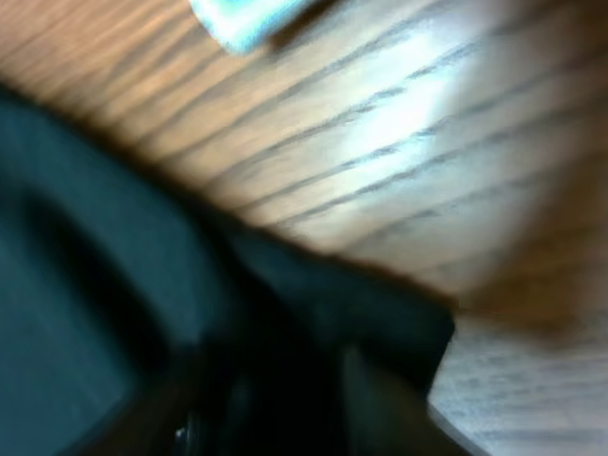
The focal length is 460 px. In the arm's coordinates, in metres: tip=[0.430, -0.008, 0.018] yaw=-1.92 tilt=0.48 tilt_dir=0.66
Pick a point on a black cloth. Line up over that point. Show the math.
Black cloth: pixel (31, 276)
Spot straight below the gripper: (309, 322)
Error right in the image ≈ -0.090 m
Error up in the image ≈ 0.000 m
Image right, in the arm's axes = (cos(yaw), sin(yaw)) = (cos(-1.92), sin(-1.92)) = (-0.342, -0.940)
Image up, in the arm's axes = (-sin(yaw), cos(yaw)) = (0.940, -0.342)
Move = error right × image right + error up × image up = -0.090 × (-0.342, -0.940) + 0.000 × (0.940, -0.342) = (0.031, 0.085) m
New position = tip + move = (0.430, -0.008) + (0.031, 0.085) = (0.461, 0.077) m
Distance to move = √(0.031² + 0.085²) = 0.090 m
Lined up to begin with (within 0.02 m)? 0.090 ≥ 0.02, so no
